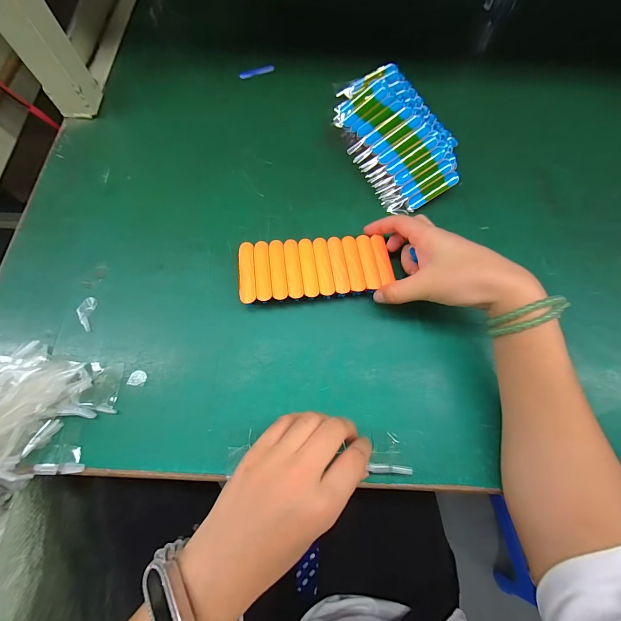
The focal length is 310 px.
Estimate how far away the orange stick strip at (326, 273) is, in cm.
31.6
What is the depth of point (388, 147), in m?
0.351
